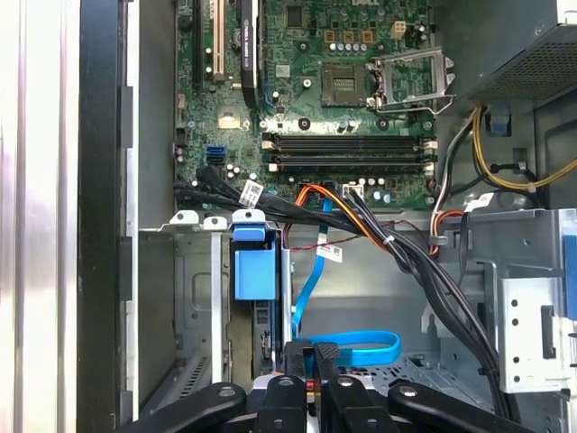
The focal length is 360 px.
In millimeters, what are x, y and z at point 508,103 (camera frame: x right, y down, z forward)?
(202, -108, 323)

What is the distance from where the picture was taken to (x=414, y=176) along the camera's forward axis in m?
0.340

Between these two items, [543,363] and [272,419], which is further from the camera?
[543,363]

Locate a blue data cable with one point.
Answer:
[352, 343]

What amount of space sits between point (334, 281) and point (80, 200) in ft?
0.790

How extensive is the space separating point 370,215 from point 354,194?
28mm

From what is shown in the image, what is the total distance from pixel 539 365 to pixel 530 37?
0.647ft

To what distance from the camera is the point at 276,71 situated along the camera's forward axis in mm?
338

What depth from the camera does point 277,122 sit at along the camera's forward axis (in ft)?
1.099

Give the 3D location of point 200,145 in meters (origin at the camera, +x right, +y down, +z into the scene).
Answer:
(-0.080, -0.070, 0.330)

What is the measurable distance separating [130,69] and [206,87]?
161mm

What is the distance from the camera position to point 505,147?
35.4cm

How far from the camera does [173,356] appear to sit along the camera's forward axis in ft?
1.032

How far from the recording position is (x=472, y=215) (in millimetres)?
270

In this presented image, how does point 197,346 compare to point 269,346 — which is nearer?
point 269,346

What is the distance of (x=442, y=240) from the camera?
1.004 feet

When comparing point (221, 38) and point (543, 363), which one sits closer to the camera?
point (543, 363)

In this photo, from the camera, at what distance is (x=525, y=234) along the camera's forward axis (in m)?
0.220
